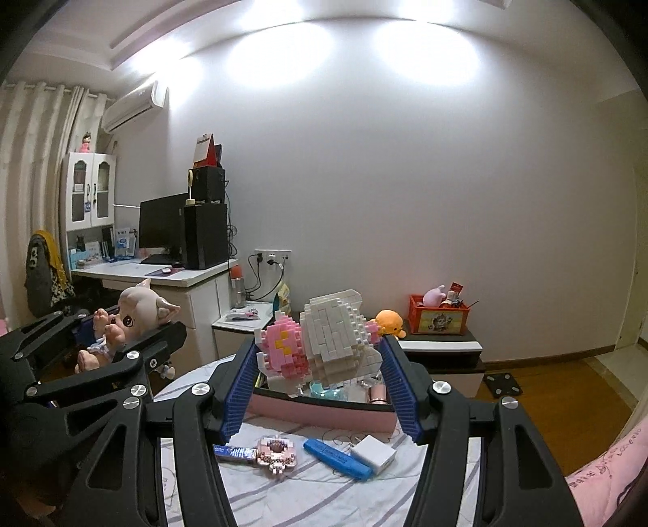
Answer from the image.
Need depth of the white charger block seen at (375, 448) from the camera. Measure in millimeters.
265 mm from the camera.
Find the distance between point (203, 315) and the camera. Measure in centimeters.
120.6 cm, roughly.
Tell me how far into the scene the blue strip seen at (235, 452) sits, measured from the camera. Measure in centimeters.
Depth: 25.7 cm.
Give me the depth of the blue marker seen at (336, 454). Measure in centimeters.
The blue marker seen at (336, 454) sits about 26.6 cm away.
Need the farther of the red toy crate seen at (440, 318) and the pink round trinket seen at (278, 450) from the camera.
Looks like the red toy crate.
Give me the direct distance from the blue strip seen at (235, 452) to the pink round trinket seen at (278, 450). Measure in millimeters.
My estimate is 58 mm.
